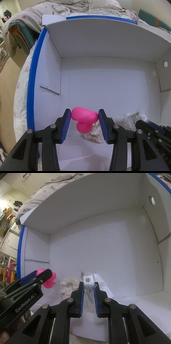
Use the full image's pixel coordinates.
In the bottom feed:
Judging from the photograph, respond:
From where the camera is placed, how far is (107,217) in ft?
0.605

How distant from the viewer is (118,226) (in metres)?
0.169

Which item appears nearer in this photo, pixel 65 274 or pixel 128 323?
pixel 128 323

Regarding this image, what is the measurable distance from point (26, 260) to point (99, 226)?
21.9 centimetres

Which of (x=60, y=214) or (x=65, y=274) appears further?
(x=65, y=274)

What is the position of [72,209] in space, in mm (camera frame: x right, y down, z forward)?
(-32, -122, 173)

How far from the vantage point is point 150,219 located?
0.127m

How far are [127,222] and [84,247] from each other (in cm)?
12.4

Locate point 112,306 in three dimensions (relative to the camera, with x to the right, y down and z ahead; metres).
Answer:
(0.025, 0.043, 0.062)

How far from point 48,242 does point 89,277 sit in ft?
0.750

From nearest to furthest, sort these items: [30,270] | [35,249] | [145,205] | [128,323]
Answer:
[128,323], [145,205], [30,270], [35,249]

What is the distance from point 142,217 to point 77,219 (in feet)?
0.580

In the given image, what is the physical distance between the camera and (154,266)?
123 millimetres

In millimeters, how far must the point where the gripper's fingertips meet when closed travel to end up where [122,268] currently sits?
80

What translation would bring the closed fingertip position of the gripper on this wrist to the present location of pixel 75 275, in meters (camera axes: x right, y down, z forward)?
(-0.034, -0.003, 0.079)

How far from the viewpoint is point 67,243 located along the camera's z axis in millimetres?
233

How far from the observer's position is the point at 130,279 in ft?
0.470

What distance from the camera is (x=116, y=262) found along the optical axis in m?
0.163

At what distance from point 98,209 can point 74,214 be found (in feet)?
0.208

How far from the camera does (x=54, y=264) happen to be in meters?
0.248

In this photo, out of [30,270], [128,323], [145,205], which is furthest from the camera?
[30,270]

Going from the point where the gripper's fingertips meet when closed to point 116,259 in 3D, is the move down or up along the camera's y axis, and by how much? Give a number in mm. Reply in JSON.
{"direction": "up", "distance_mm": 45}

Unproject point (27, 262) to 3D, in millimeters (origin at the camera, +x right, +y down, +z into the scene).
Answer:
(-165, 7, 186)

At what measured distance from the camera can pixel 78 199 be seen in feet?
0.467

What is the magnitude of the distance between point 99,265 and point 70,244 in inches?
4.08

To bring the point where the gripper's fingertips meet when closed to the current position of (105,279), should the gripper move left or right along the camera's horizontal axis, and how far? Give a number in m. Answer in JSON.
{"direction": "right", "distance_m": 0.036}
